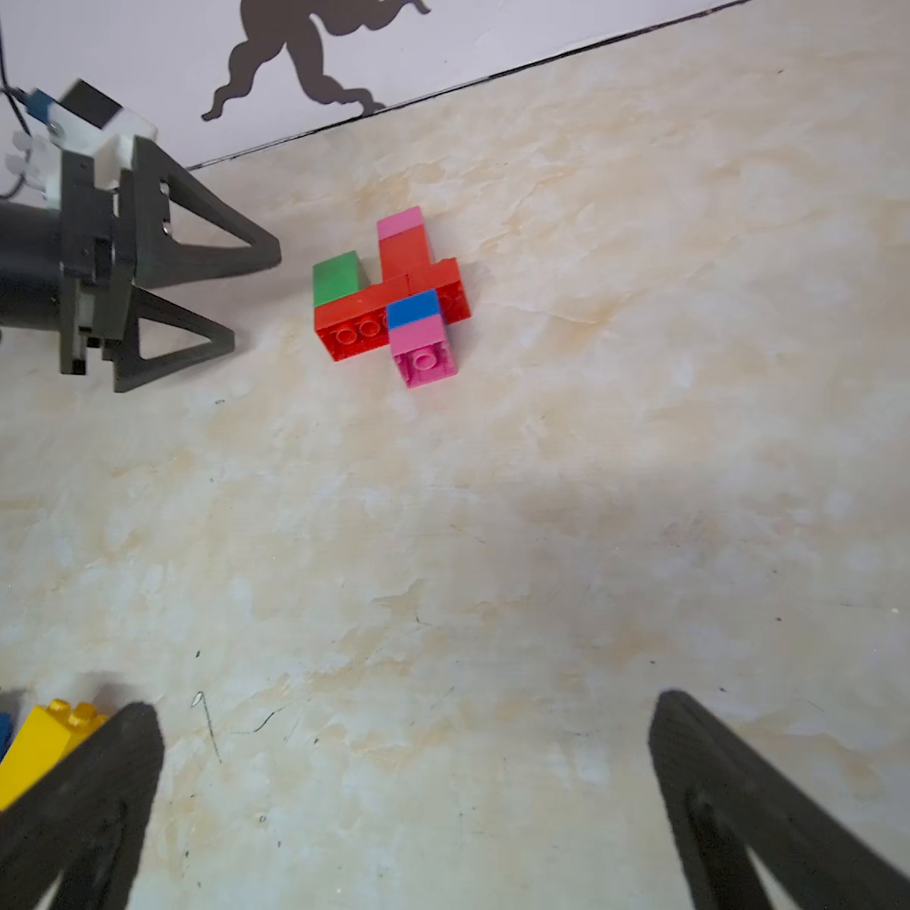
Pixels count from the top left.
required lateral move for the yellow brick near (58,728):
left
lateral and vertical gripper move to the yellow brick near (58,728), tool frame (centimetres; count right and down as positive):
(-16.9, 13.9)
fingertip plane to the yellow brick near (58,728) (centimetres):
9.7
